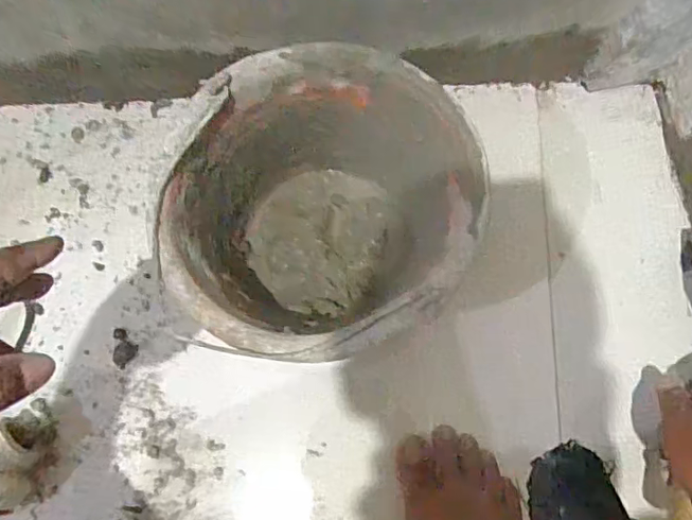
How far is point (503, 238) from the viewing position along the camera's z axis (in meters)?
0.610

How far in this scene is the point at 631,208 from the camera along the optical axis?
0.615 metres

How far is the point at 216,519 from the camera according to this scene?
555 millimetres

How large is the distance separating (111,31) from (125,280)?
0.767 feet

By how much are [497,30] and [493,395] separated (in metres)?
0.351

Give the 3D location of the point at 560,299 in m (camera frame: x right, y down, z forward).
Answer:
(0.214, 0.040, 0.600)

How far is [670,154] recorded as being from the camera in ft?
2.019

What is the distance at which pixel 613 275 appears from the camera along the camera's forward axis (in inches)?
23.62

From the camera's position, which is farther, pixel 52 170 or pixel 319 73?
pixel 52 170

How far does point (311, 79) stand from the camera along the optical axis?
0.488m

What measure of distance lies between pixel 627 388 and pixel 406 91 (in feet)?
1.162

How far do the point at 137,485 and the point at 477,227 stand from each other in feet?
1.283

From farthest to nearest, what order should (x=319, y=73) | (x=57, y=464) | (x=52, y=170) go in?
(x=52, y=170)
(x=57, y=464)
(x=319, y=73)

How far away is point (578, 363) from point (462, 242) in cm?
23.0

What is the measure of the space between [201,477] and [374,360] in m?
0.195

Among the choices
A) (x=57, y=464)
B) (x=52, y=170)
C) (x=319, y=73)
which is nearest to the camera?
(x=319, y=73)

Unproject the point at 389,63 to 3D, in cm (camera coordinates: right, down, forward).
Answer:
(3.5, -15.6, 47.6)

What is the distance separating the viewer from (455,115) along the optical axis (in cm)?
47.1

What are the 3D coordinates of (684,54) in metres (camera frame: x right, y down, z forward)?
(0.326, -0.198, 0.578)

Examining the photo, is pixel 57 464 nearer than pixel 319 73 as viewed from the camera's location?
No

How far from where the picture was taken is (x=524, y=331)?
596 millimetres

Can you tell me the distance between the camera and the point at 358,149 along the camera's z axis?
1.826 ft
